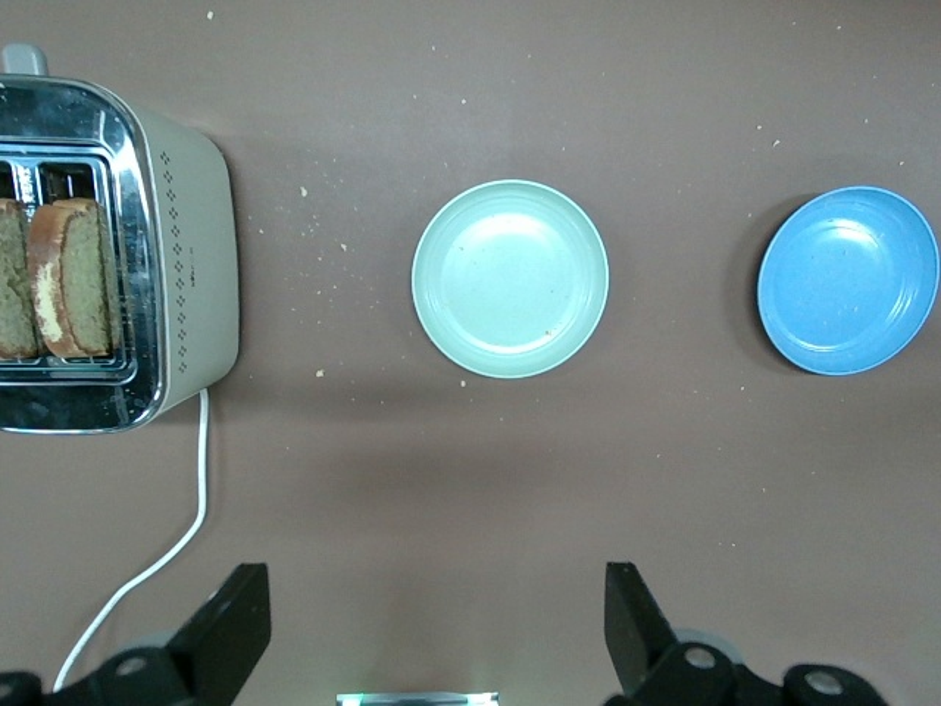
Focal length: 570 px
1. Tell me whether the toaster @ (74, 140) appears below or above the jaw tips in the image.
The toaster @ (74, 140) appears above the jaw tips in the image.
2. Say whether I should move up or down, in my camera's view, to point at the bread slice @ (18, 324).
In the wrist camera image, pointing straight at the bread slice @ (18, 324) requires the gripper to move up.
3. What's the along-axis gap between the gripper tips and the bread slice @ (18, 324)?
The fingertips would draw even with the bread slice @ (18, 324) after a forward move of 23.1 cm.
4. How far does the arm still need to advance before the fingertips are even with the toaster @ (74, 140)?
To be level with the toaster, the gripper must still advance 23.0 cm.
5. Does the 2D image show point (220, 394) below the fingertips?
No.
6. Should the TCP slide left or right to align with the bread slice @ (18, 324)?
To line up with the bread slice @ (18, 324), the gripper must shift left.
